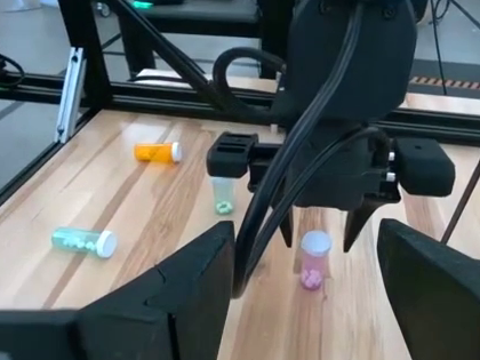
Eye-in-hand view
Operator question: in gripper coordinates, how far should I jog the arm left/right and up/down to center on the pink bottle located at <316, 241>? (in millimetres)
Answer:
28 millimetres to the right, 124 millimetres down
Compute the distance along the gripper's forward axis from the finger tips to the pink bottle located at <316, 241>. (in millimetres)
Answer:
approx. 201 millimetres
